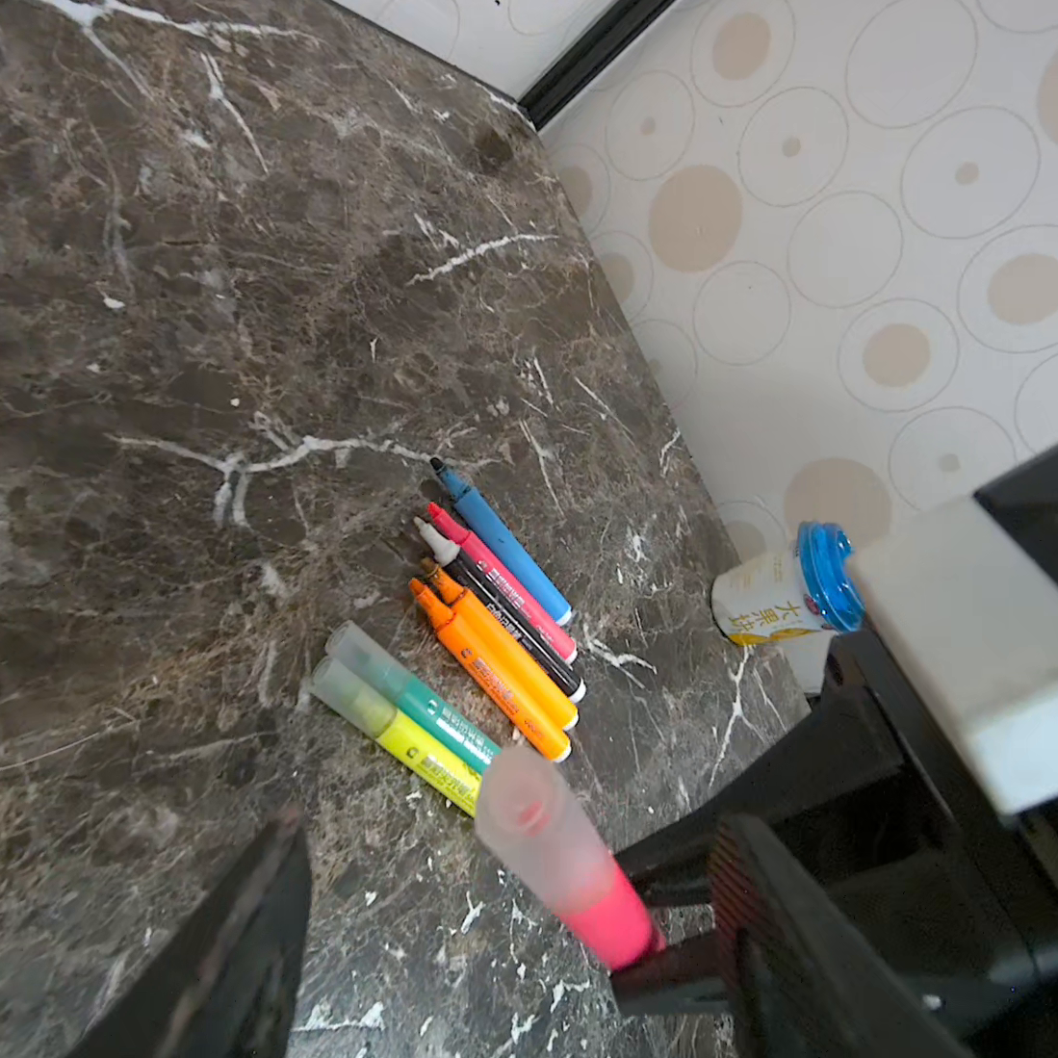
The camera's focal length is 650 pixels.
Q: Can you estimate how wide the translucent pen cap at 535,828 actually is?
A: 1.6 cm.
